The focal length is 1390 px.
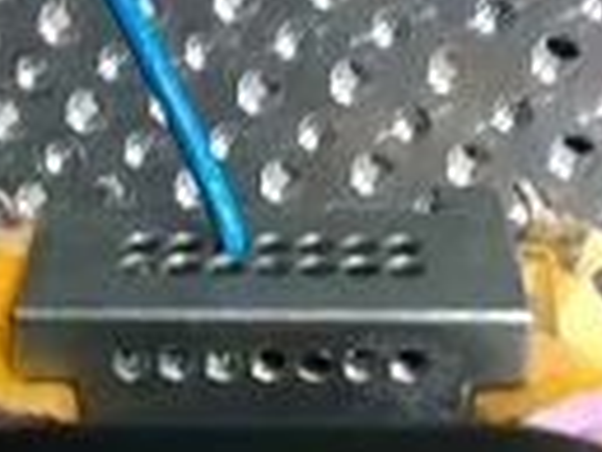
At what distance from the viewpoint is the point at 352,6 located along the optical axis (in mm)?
267

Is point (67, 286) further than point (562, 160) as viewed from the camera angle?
No

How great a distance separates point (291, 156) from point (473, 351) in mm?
171

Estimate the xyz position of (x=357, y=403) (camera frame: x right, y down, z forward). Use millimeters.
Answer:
(5, 15, 120)

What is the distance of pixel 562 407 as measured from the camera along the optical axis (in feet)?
0.386

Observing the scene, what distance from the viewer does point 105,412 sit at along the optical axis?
0.121 meters

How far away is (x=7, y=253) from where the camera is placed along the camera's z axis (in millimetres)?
131

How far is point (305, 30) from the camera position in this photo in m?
0.273

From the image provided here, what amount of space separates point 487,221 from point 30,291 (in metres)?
0.042

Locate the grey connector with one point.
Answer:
(259, 249)

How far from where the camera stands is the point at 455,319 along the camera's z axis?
11.6cm

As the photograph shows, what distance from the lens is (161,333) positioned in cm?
11.7

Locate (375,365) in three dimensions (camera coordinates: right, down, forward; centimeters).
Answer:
(0.6, 1.2, 11.9)

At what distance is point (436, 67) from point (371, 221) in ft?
0.476

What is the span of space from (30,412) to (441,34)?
0.164m

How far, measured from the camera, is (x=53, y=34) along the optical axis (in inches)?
11.34

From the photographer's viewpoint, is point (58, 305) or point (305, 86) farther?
point (305, 86)
